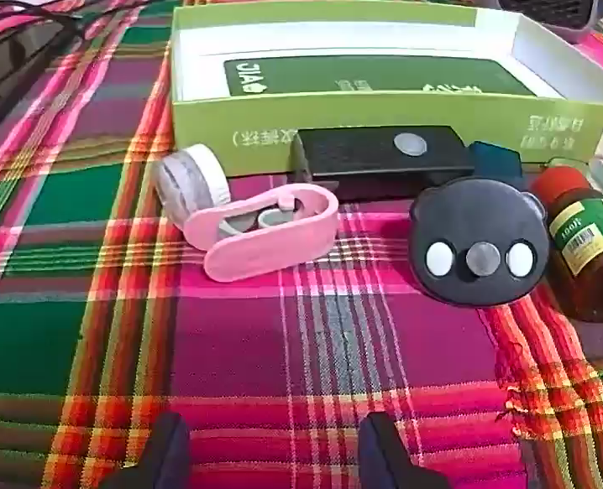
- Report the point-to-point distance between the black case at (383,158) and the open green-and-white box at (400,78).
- Best guess: 4.9 inches.
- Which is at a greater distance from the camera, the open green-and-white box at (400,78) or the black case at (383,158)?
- The open green-and-white box, I'd say.
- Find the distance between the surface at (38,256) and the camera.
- Approximately 6.7 inches.
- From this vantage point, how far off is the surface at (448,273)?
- The surface at (448,273) sits about 6.2 inches away.
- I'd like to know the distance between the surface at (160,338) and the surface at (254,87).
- The distance is about 6.6 inches.
